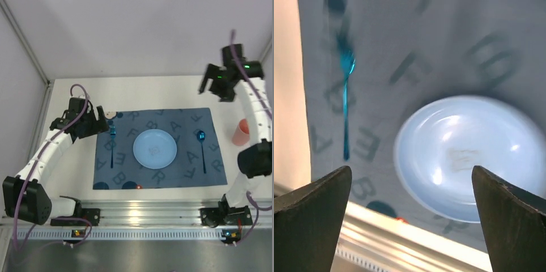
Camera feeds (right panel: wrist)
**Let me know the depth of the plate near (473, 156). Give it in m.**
0.308 m

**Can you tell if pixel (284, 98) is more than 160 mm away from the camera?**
yes

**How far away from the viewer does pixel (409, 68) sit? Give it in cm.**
28.9 cm

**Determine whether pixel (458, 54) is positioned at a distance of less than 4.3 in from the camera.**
no

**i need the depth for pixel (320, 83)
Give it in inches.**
13.6 in

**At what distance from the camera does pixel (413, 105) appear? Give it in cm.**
30.8 cm

